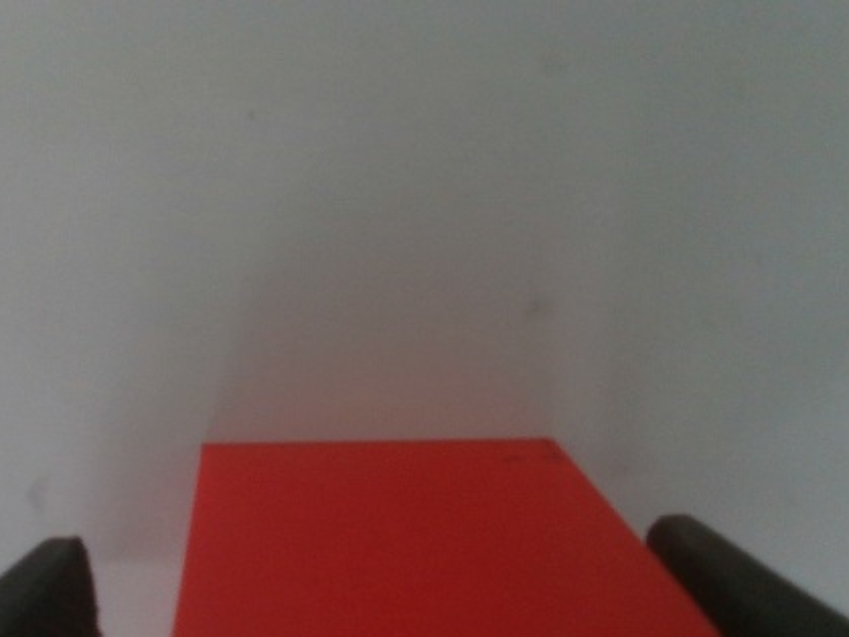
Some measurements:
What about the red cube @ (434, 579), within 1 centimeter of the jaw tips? no
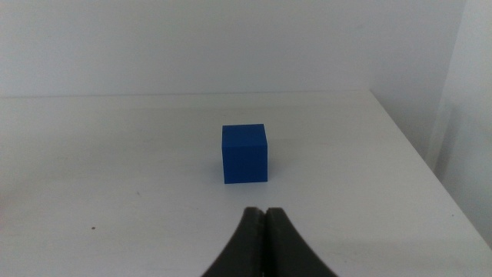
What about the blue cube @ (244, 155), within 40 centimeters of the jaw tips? yes
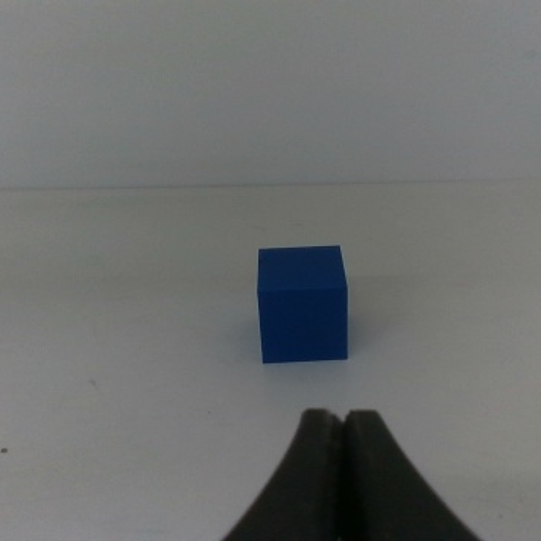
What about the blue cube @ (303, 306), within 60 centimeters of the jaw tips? yes
